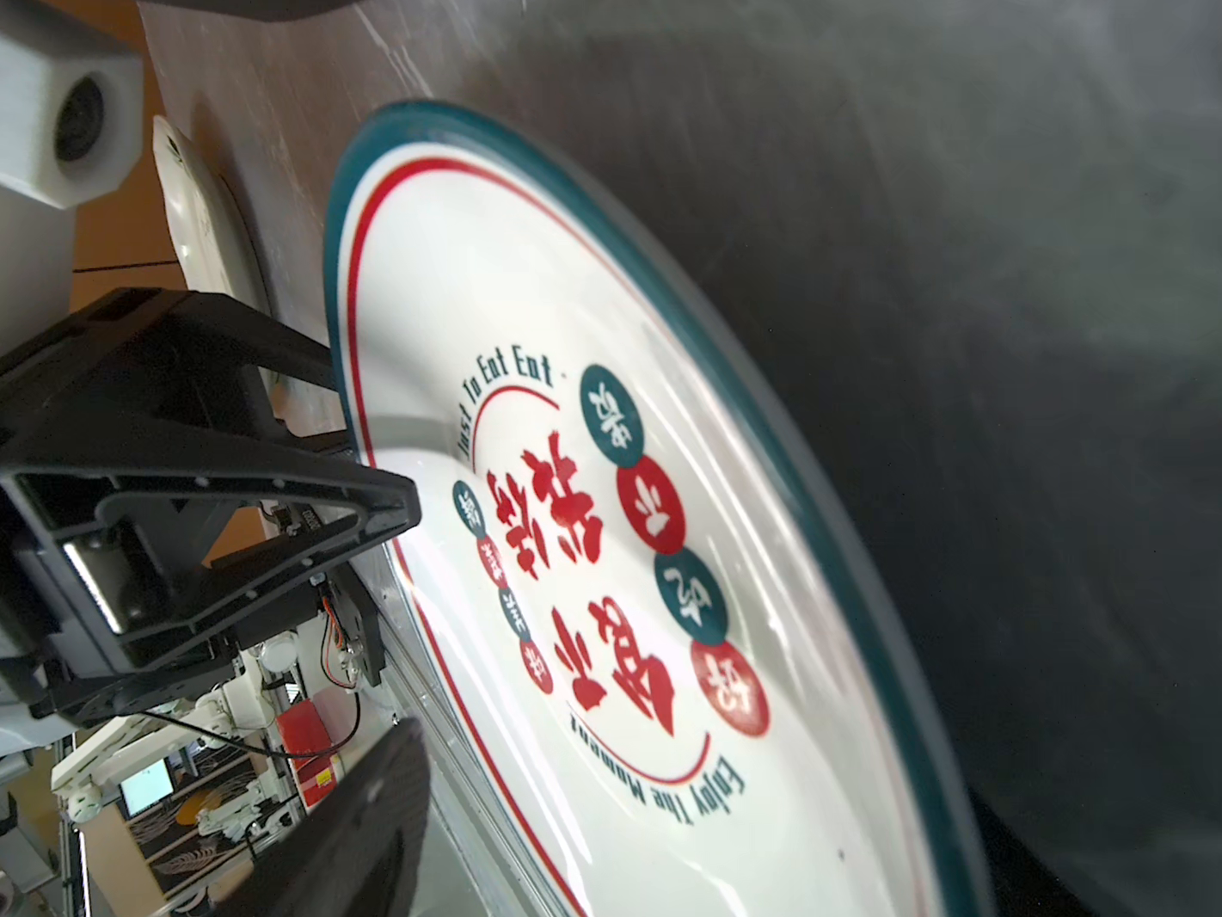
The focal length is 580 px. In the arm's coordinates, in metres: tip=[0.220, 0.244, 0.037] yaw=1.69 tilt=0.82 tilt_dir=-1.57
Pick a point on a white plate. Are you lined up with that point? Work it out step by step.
White plate: pixel (659, 619)
Spot straight below the gripper: (726, 687)
Error right in the image ≈ -0.020 m
Error up in the image ≈ 0.001 m
Image right, in the arm's axes = (cos(yaw), sin(yaw)) = (cos(1.69), sin(1.69)) = (-0.119, 0.993)
Image up, in the arm's axes = (-sin(yaw), cos(yaw)) = (-0.993, -0.119)
Move = error right × image right + error up × image up = -0.020 × (-0.119, 0.993) + 0.001 × (-0.993, -0.119) = (0.001, -0.020) m
Target = tip + move = (0.220, 0.244) + (0.001, -0.020) = (0.221, 0.224) m
Distance to move = √(0.001² + (-0.020)²) = 0.02002 m
Lined up (within 0.02 m)? 0.02002 ≥ 0.02, so no
